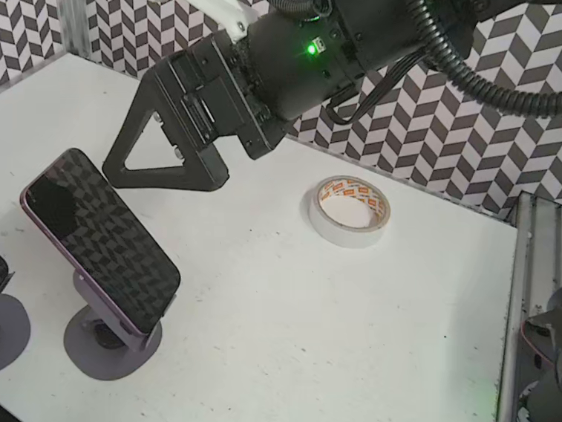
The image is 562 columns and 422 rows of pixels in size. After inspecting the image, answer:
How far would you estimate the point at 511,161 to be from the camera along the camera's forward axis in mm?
662

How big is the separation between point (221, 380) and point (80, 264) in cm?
15.5

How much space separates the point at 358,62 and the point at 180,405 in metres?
0.300

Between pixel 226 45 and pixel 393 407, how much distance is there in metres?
0.327

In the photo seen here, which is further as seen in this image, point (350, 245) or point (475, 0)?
point (350, 245)

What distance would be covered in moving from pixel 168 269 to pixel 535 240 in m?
0.433

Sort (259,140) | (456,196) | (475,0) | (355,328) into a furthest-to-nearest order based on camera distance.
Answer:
(456,196) > (355,328) > (259,140) > (475,0)

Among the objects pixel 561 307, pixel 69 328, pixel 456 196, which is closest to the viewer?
pixel 561 307

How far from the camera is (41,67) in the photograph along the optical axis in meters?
0.784

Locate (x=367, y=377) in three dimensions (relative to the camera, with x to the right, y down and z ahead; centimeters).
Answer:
(7.5, 13.9, 46.5)

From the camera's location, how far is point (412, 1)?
0.222m

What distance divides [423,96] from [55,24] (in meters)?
0.592

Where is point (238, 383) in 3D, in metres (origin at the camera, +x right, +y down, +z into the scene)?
(-0.039, 0.141, 0.439)

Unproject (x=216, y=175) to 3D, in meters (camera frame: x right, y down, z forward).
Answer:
(-0.036, -0.018, 0.274)

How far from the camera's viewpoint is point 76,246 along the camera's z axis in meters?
0.374

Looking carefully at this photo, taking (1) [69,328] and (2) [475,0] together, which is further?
(1) [69,328]

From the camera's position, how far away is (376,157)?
0.730 metres

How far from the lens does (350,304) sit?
51.7 cm

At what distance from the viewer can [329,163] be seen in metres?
0.667

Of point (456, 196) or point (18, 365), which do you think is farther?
point (456, 196)

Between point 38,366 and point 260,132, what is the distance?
0.991 feet

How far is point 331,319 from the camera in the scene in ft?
1.641

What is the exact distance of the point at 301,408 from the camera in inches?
17.13
